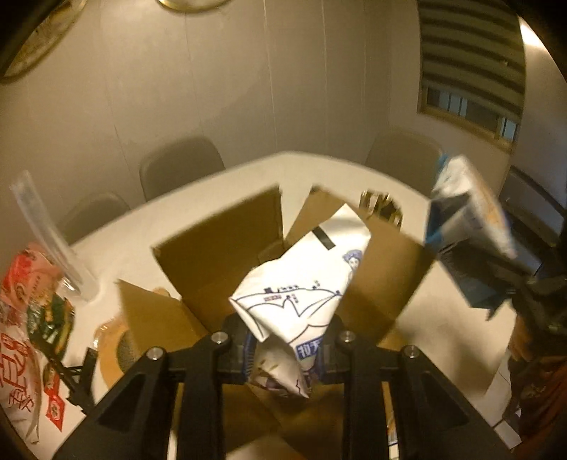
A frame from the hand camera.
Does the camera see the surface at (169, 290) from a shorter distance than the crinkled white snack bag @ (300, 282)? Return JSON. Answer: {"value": false}
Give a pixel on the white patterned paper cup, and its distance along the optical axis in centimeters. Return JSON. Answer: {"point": null, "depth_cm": null}
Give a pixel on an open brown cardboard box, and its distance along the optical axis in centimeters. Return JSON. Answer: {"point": [219, 248], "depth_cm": 20}
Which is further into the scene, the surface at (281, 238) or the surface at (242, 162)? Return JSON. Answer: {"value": "surface at (242, 162)"}
